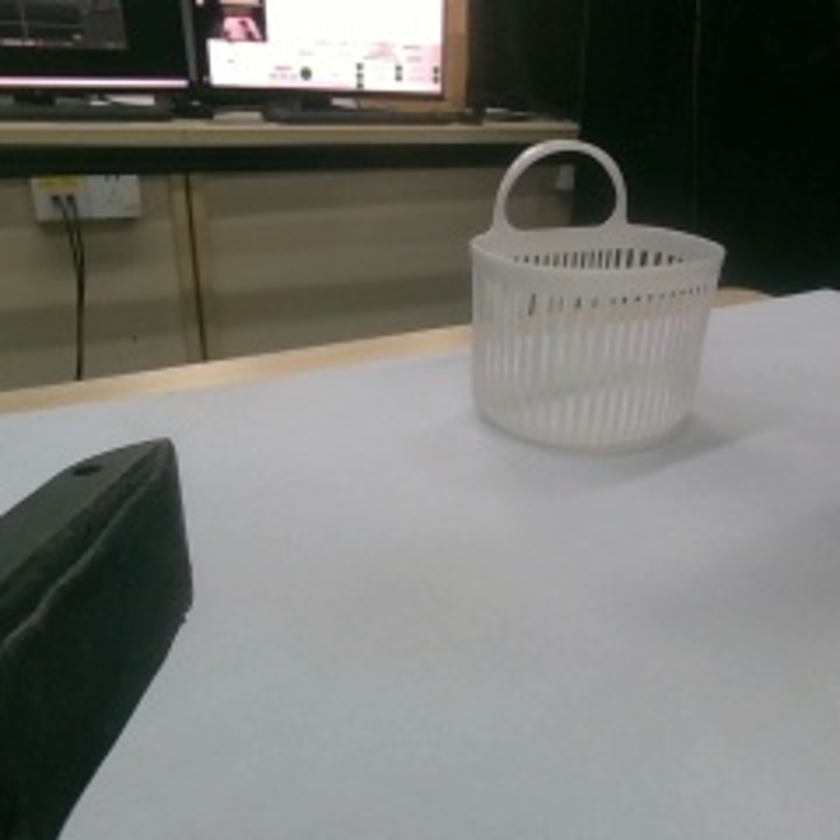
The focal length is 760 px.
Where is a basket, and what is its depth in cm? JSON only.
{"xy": [593, 295], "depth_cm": 34.7}
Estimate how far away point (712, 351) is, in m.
0.530
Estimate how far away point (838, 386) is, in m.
0.482
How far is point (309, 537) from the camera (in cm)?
30.8
